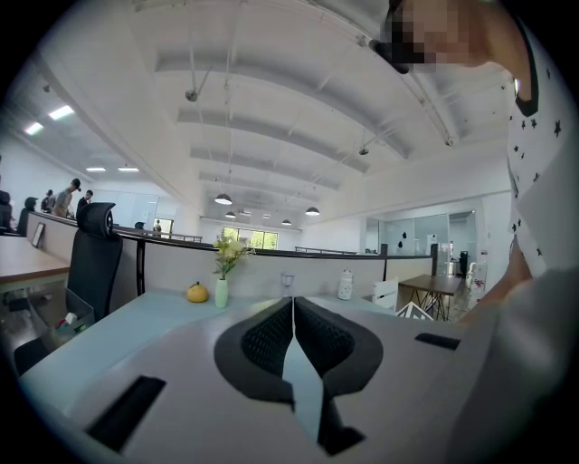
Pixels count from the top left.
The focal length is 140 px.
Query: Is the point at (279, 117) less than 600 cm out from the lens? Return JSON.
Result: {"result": true}
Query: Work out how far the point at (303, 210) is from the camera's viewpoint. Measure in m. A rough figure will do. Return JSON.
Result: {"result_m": 6.57}
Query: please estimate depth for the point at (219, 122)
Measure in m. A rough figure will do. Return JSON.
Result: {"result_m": 2.46}
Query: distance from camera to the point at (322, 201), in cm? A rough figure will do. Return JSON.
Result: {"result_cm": 619}
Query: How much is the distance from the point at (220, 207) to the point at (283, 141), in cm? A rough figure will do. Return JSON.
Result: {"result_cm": 436}
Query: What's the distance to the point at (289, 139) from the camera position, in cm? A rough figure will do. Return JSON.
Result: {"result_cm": 303}
